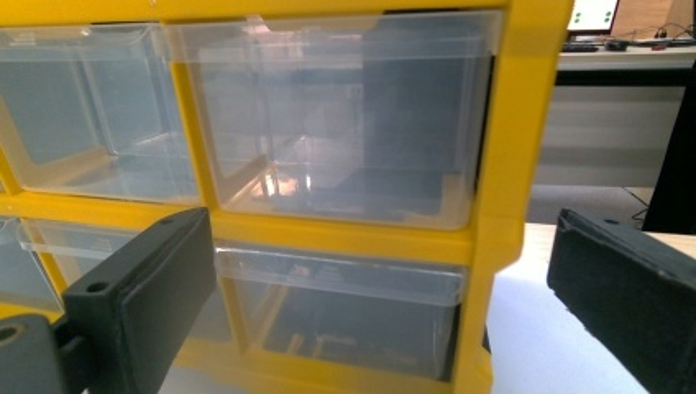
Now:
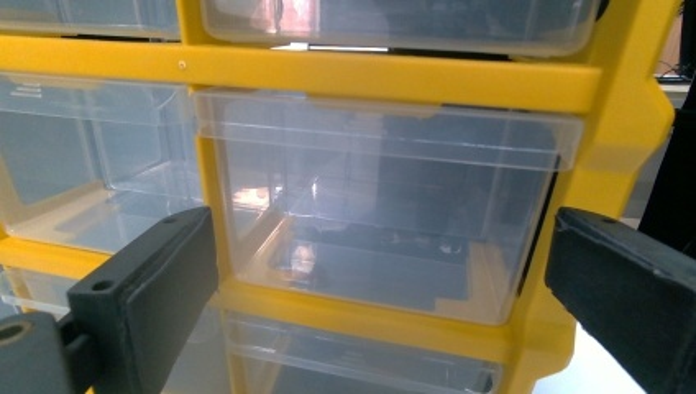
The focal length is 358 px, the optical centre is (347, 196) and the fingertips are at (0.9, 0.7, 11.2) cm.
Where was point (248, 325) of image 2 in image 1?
[237, 251]
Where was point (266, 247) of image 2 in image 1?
[252, 185]
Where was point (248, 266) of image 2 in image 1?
[234, 199]
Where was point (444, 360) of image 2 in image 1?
[415, 268]
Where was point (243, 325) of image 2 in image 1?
[232, 251]
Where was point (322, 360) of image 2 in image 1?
[306, 276]
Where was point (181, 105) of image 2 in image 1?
[155, 39]
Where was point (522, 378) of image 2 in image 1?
[481, 273]
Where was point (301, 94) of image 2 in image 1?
[257, 17]
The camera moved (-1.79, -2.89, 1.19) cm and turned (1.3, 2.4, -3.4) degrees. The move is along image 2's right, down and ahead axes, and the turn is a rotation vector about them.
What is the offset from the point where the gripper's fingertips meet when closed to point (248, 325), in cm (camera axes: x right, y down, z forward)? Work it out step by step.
In image 1: (237, 251)
Lens distortion: small
With the camera's turn undone = (237, 251) rotated by (-1.3, -2.4, 3.4) degrees = (217, 253)
Parallax in y = 253 − 325 = -72 px
Pixels from centre = 253 − 196 = 57 px
Depth = (focal length × move down − pixels from centre × move ahead) / parallax = (358 × (-2.89) − 57 × 1.19) / (-72) = (-1034.62 − 67.83) / (-72) = -1102.45 / (-72) = 15.3 cm
Right of the camera = (x − centre x) × depth / focal length = (248 − 347) × 15.3 / 358 = -4.2 cm
Down from the camera = (y − centre y) × depth / focal length = (325 − 196) × 15.3 / 358 = 5.5 cm
Offset = (right, down, depth) − fingertips = (-4.2, 5.5, 15.3) − (0.9, 0.7, 11.2) = (-5.1, 4.8, 4.1) cm
If I closed now, would that point be between the fingertips? no
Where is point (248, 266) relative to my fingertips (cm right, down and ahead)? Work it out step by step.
In image 1: (234, 199)
Lens distortion: small
With the camera's turn undone = (234, 199) rotated by (-1.3, -2.4, 3.4) degrees = (217, 200)
Parallax in y = 200 − 266 = -66 px
Pixels from centre = 200 − 196 = 4 px
Depth = (focal length × move down − pixels from centre × move ahead) / parallax = (358 × (-2.89) − 4 × 1.19) / (-66) = (-1034.62 − 4.76) / (-66) = -1039.38 / (-66) = 15.7 cm
Right of the camera = (x − centre x) × depth / focal length = (248 − 347) × 15.7 / 358 = -4.3 cm
Down from the camera = (y − centre y) × depth / focal length = (266 − 196) × 15.7 / 358 = 3.1 cm
Offset = (right, down, depth) − fingertips = (-4.3, 3.1, 15.7) − (0.9, 0.7, 11.2) = (-5.2, 2.4, 4.5) cm
If I closed now, would that point be between the fingertips? no
